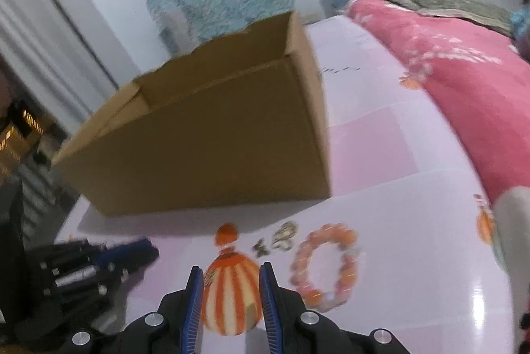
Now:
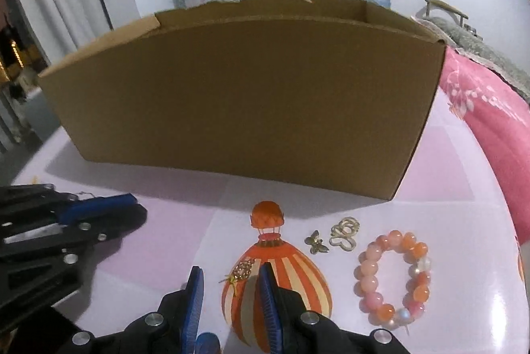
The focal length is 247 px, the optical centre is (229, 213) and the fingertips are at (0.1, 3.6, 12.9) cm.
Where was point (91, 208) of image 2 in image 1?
[117, 253]
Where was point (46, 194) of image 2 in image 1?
[82, 247]
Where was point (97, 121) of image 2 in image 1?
[104, 188]
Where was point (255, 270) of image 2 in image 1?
[215, 276]
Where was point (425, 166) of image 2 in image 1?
[366, 154]
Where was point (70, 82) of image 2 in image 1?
[79, 164]
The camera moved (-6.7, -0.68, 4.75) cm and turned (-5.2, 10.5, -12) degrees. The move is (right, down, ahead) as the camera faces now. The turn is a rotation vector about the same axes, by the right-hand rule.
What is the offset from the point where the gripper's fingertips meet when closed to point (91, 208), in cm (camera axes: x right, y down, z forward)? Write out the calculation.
Match in image 1: (117, 253)
Lens distortion: too large to triangulate
Depth by eye ≈ 14.2 cm
Right of the camera ≈ -8.9 cm
Down from the camera ≈ -0.3 cm
Offset = (right, down, depth) − fingertips = (-8.9, -0.3, 14.2) − (0.1, 3.6, 12.9) = (-9.0, -3.9, 1.3) cm
Between the fingers? no
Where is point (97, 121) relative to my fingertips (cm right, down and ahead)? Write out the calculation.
Match in image 1: (104, 188)
Lens distortion: too large to triangulate
Depth by eye ≈ 17.7 cm
Right of the camera ≈ -11.1 cm
Down from the camera ≈ -7.8 cm
Offset = (right, down, depth) − fingertips = (-11.1, -7.8, 17.7) − (0.1, 3.6, 12.9) = (-11.2, -11.4, 4.8) cm
Between the fingers? no
